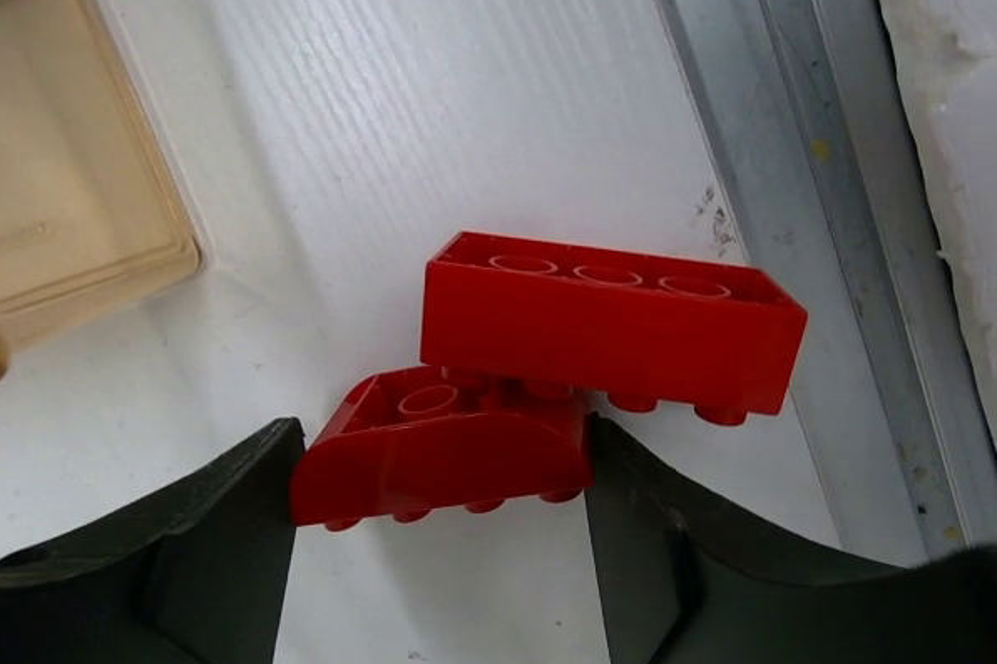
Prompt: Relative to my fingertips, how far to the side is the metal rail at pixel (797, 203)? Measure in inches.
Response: right: 3.1 in

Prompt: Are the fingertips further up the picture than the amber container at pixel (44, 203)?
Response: no

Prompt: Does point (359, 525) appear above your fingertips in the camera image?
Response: no

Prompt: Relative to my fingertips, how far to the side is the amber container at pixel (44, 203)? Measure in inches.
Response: left: 3.7 in

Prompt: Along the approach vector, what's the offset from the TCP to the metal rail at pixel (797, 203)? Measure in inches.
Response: around 1.3 in

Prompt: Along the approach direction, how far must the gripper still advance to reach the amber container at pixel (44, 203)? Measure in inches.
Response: around 1.8 in

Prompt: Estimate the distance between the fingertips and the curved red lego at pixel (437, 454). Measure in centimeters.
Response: around 3.2 cm

